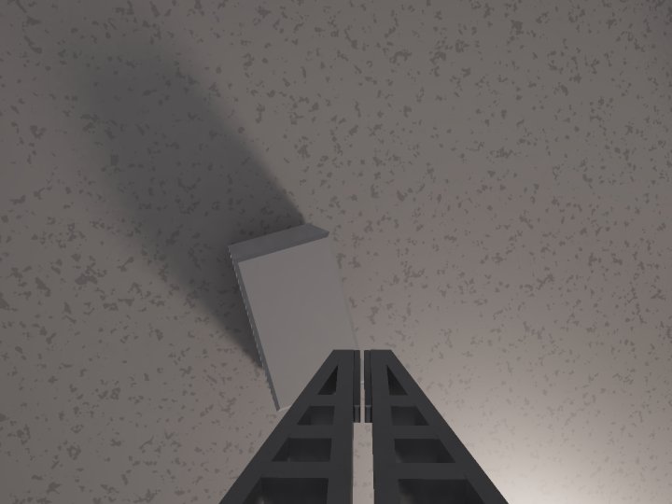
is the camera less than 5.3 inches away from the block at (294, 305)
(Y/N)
N
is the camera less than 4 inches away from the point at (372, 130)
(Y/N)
N
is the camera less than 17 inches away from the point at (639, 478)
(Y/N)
Y
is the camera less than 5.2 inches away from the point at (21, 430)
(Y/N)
N
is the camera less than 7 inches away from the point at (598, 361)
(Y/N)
N
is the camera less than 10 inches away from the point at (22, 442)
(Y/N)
Y
